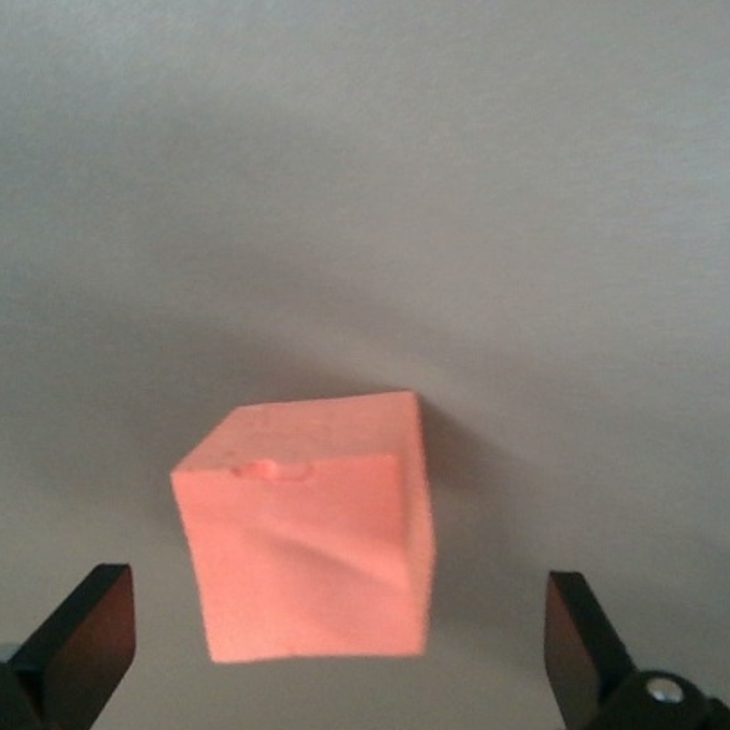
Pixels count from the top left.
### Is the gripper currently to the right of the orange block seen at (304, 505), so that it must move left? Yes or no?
Yes

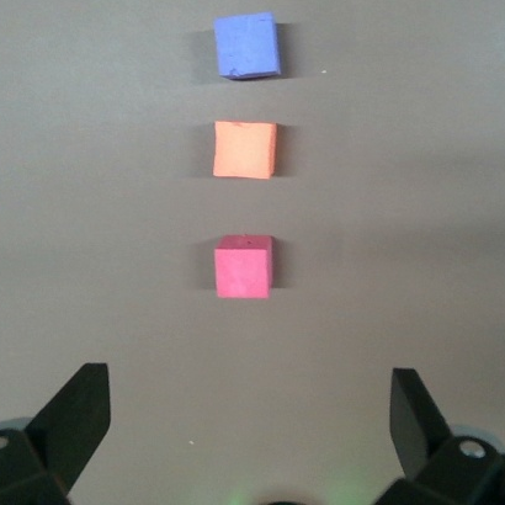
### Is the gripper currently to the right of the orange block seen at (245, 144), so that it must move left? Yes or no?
Yes

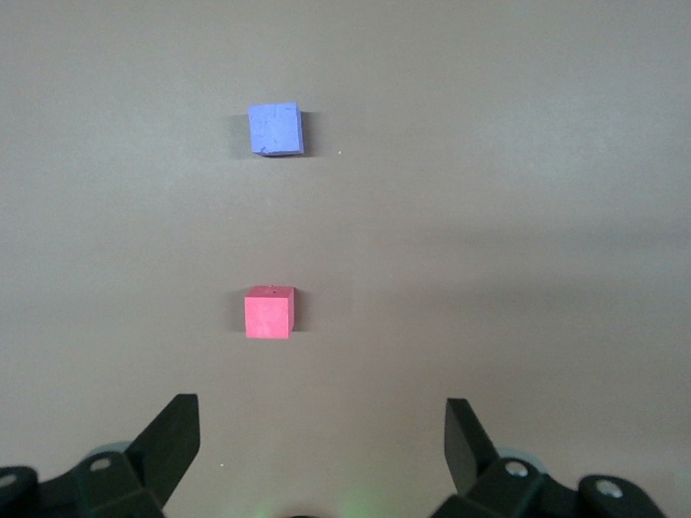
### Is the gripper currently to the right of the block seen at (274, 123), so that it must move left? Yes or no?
Yes

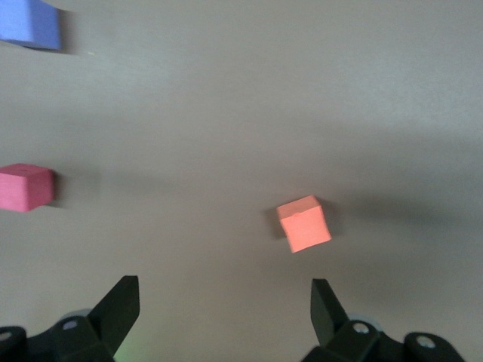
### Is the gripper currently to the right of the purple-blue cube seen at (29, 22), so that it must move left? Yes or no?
Yes

